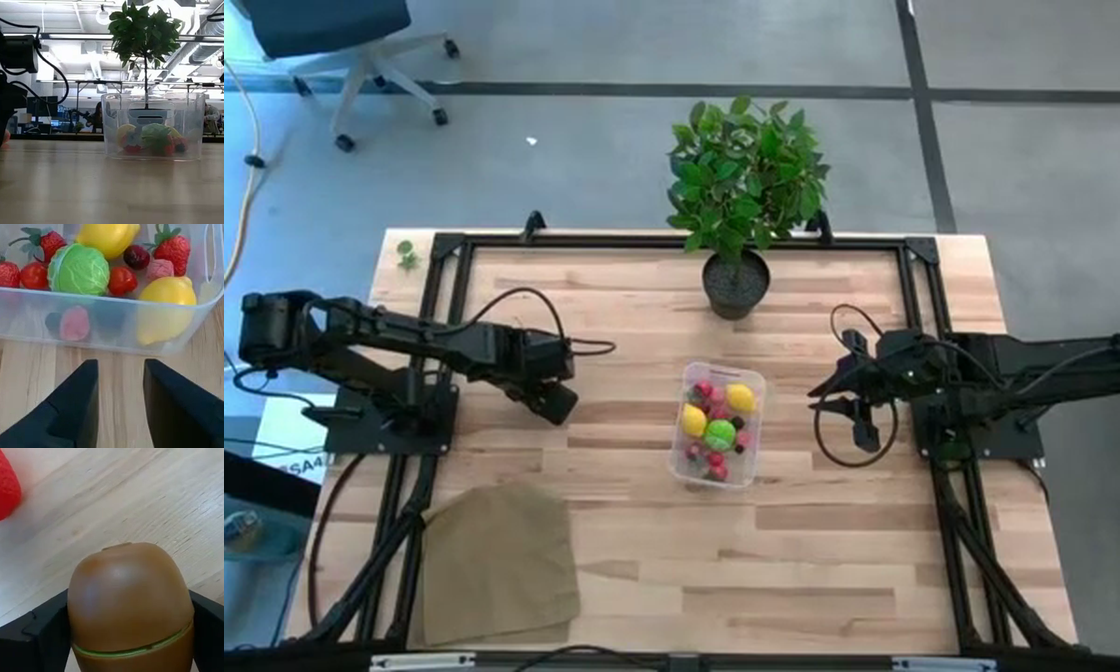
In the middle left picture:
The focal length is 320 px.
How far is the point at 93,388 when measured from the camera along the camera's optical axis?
0.084 meters

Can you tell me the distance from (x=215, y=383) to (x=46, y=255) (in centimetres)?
18.0

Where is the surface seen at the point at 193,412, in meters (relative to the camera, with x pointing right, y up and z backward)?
(0.017, -0.016, -0.071)

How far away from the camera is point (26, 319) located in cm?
23.5

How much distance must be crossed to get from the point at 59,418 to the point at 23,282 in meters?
0.230

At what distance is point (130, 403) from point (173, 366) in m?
0.045

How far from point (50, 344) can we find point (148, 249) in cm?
13.4

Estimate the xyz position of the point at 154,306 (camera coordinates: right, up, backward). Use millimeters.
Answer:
(26, 18, -199)

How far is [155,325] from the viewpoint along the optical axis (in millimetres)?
221

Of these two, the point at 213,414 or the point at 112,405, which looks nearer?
the point at 213,414

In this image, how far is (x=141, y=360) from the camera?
0.261 metres

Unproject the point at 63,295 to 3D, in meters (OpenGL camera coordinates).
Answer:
(-0.031, 0.026, -0.200)

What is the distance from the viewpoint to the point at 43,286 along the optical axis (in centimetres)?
27.8

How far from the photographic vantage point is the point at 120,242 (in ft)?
0.918

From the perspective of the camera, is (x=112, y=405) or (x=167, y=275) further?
(x=167, y=275)

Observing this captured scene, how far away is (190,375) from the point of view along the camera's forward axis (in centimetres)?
25.5

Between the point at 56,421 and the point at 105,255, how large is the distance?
23.4cm

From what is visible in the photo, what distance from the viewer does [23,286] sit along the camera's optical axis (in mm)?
280

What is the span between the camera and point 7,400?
9.57 inches

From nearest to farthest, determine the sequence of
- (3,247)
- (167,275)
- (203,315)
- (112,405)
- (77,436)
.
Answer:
1. (77,436)
2. (203,315)
3. (112,405)
4. (167,275)
5. (3,247)

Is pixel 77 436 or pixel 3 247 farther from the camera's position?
pixel 3 247

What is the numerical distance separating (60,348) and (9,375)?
0.045 meters

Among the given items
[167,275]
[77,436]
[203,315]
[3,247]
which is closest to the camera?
[77,436]
